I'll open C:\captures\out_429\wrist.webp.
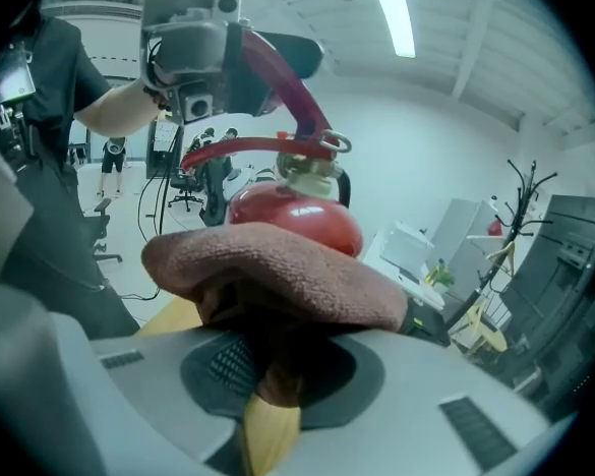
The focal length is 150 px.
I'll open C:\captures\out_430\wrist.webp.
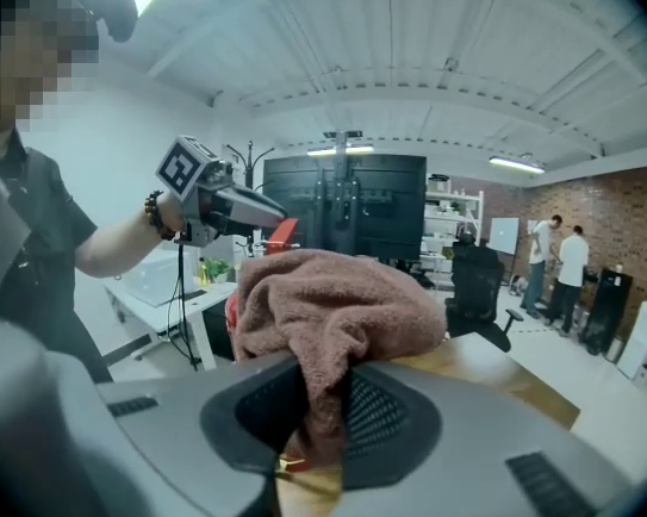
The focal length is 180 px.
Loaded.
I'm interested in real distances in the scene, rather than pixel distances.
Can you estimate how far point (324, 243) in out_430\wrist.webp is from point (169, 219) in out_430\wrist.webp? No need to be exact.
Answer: 3ft
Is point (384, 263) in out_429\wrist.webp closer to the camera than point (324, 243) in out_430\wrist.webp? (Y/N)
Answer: Y
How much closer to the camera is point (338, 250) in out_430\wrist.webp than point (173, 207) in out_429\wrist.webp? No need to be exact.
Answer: 3ft
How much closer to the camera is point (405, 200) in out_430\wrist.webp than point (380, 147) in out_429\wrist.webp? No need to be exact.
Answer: 2ft
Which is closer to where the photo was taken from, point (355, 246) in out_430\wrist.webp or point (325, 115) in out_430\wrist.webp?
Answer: point (355, 246) in out_430\wrist.webp
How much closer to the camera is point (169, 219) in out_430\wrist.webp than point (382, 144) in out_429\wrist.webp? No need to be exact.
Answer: 5ft
